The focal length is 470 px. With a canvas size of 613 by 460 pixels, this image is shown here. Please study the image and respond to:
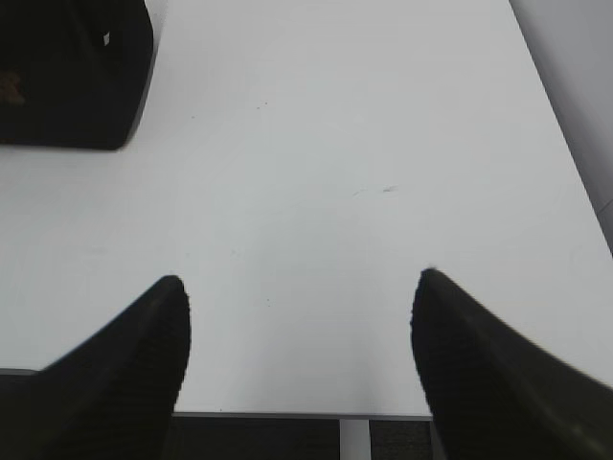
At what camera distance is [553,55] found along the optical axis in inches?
20.58

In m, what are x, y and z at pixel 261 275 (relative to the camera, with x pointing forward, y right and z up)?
(0.358, -0.036, -0.048)

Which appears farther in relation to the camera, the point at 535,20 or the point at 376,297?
the point at 535,20

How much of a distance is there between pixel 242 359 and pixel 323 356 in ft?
0.182

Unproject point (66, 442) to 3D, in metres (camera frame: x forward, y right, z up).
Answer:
(0.060, -0.030, -0.029)

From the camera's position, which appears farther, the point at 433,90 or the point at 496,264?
the point at 433,90

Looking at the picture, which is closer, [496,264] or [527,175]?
[496,264]

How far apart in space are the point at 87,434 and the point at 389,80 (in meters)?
0.462

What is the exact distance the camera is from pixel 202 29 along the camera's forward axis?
505 millimetres

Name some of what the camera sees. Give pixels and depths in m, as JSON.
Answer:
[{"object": "bag", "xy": [66, 66], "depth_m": 0.348}]

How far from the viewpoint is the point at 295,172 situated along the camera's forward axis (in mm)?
412

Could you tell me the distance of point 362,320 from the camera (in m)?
0.343

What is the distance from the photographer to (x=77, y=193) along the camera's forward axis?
0.387 m

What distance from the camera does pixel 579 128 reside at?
47.6 centimetres

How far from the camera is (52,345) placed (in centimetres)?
32.1

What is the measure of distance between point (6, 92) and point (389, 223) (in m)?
0.317

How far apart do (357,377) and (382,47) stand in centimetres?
34.8

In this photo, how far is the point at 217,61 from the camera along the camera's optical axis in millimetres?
480
